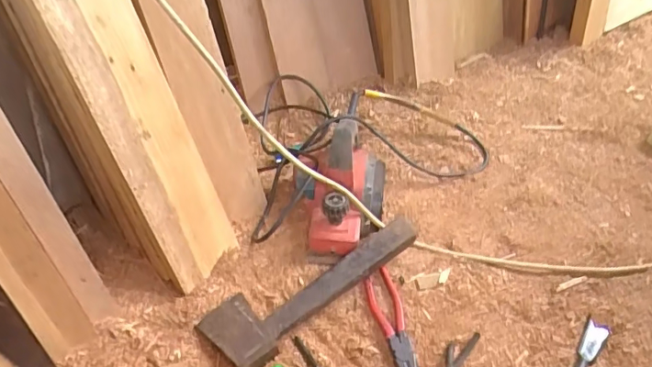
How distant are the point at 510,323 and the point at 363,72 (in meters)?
0.71

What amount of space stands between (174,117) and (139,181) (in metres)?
0.10

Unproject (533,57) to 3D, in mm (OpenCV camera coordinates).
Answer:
(528, -320, 1314)

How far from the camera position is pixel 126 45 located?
2.141 feet

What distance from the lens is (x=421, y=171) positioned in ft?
3.18

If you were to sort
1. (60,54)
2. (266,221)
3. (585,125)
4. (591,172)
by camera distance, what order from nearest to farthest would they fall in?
(60,54), (266,221), (591,172), (585,125)

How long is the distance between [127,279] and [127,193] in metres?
0.16

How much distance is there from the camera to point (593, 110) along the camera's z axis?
3.772ft

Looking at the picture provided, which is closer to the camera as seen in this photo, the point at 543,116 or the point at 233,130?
the point at 233,130

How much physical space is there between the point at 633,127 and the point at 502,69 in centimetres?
32.5

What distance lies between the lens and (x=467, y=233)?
2.863ft

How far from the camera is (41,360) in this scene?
0.64m

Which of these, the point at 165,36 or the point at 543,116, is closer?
the point at 165,36

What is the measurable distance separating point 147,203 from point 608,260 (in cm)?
71.5

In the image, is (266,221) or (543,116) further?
(543,116)

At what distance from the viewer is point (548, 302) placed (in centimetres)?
76.8

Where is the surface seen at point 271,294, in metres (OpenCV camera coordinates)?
(-0.082, 0.168, 0.778)

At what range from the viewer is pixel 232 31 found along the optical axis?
1057 millimetres

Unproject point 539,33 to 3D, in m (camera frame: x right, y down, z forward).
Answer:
(0.568, -0.399, 1.378)

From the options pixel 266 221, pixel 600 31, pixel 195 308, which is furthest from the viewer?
pixel 600 31

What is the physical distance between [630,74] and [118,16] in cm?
122.5

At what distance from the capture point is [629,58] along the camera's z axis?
53.34 inches

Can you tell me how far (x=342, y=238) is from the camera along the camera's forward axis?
814 millimetres
